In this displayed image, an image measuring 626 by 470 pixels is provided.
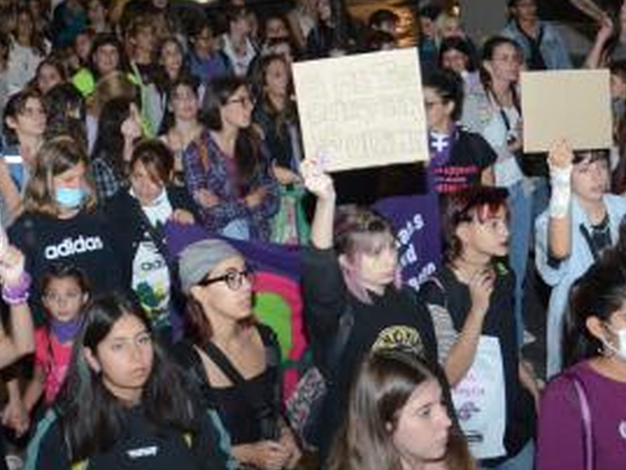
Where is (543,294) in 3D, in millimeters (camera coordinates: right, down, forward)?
(1170, 299, 7908)

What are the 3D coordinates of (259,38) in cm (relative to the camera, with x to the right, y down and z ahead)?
(-53, -197, 1507)

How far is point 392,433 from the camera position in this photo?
172 inches

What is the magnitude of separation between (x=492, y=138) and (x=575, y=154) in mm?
2502

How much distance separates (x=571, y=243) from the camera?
683 cm

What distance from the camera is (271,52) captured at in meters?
11.0

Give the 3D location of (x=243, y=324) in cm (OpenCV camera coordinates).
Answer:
(-26, 34, 572)

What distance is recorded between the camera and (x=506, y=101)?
1051 centimetres

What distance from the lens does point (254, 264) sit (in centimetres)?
706

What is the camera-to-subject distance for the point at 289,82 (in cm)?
1090

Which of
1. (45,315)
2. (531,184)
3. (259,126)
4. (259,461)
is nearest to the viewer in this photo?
(259,461)

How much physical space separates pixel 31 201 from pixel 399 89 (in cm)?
197

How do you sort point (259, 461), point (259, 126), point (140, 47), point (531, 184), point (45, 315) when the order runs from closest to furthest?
point (259, 461), point (45, 315), point (531, 184), point (259, 126), point (140, 47)

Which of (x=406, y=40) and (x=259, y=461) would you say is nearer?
(x=259, y=461)

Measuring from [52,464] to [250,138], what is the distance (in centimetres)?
452

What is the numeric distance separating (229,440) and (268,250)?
6.06 ft

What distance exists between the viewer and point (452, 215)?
19.8 feet

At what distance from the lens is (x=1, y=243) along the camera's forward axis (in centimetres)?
621

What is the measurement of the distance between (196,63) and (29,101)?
4875 mm

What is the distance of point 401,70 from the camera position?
24.2ft

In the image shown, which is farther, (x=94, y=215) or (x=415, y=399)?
(x=94, y=215)

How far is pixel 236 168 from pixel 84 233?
5.55 ft

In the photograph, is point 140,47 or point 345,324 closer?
point 345,324
